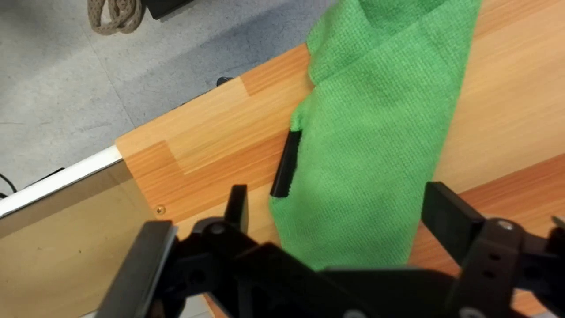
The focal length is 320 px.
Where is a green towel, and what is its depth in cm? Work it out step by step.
Pixel: (371, 149)
Endpoints: (295, 110), (443, 145)
Size in the image = √((443 - 295)² + (145 - 110)²) = 152 px
Actual size ≈ 10.0 cm
Distance = focal length · actual size / size in the image = 320 · 10.0 / 152 = 21.1 cm
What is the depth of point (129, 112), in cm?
87.4
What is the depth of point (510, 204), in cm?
22.7
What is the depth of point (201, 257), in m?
0.104
